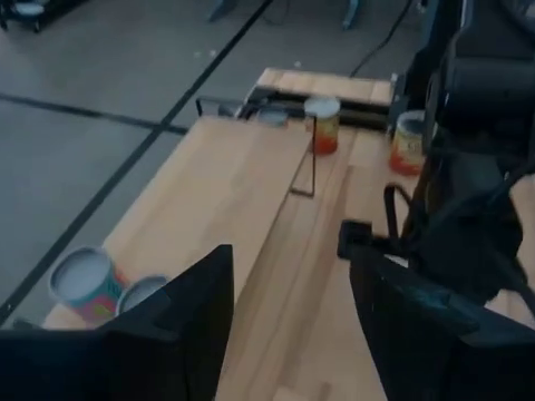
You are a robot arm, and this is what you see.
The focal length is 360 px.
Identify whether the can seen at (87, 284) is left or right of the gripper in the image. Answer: left
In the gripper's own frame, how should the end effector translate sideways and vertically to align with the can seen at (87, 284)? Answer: 7.5 inches to the left; 5.7 inches down
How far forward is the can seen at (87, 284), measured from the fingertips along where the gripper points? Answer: 8.5 inches
